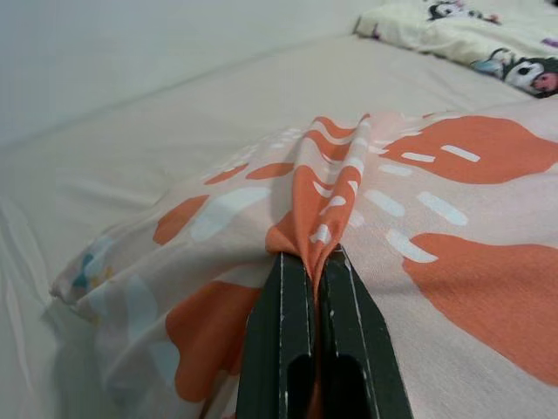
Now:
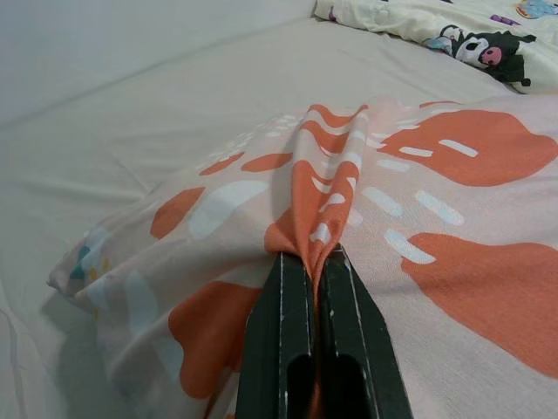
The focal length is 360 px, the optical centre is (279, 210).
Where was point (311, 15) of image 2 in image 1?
[353, 31]
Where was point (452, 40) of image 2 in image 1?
[502, 64]
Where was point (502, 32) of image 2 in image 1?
[557, 58]
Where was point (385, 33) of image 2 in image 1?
[431, 54]
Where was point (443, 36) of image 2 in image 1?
[493, 59]
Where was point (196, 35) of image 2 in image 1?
[236, 47]
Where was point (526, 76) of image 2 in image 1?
out of view
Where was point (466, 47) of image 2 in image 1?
[518, 71]
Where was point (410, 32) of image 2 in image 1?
[457, 54]
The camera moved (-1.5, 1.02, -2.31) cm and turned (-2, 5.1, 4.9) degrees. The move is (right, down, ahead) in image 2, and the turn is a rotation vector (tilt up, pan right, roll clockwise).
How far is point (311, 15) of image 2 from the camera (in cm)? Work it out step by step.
Match in image 1: (353, 31)
Lens distortion: small
Without the rotation = (353, 31) rotated by (2, -5.1, -4.9) degrees = (305, 13)
Disparity in x = 305 − 311 = -6 px, too small to triangulate
Depth by eye ≈ 108.3 cm
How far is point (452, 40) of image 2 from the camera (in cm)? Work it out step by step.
Match in image 1: (502, 64)
Lens distortion: small
Without the rotation = (502, 64) rotated by (2, -5.1, -4.9) degrees = (450, 40)
Disparity in x = 450 − 452 = -2 px, too small to triangulate
Depth by eye ≈ 88.3 cm
